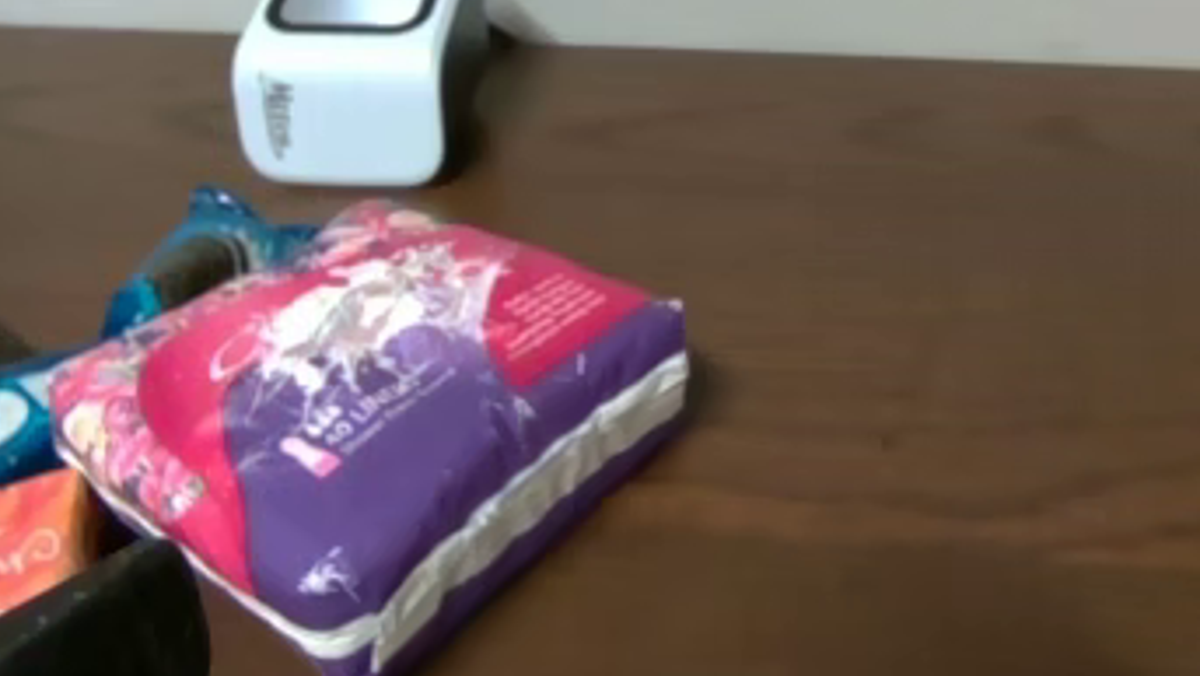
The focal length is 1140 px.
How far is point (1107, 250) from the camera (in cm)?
44.6
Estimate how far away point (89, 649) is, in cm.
7.8
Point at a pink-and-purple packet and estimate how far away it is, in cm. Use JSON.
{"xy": [362, 425], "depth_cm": 26.9}
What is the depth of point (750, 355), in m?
0.388
